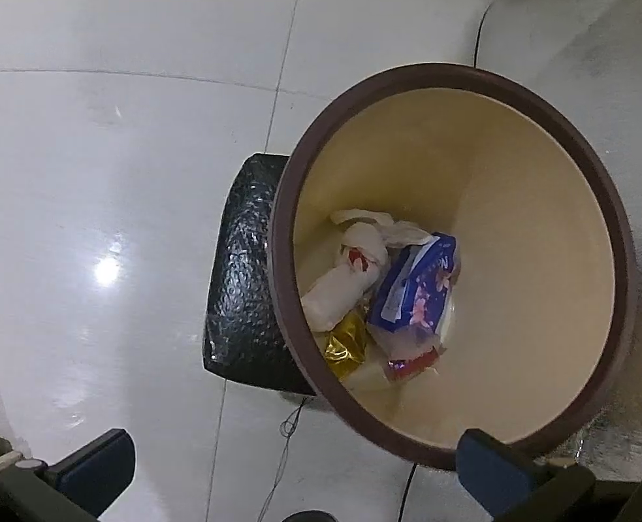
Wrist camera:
Measured from the camera, point [524, 375] is 35 cm away.
Between point [17, 3] and point [427, 158], the one lying at greater depth is point [17, 3].
Point [405, 186] has a depth from the camera of 45 cm.
From the viewpoint of this photo, point [390, 496] is 73 cm away.
Between point [554, 212] and point [383, 31], the one that comes first in depth is point [554, 212].
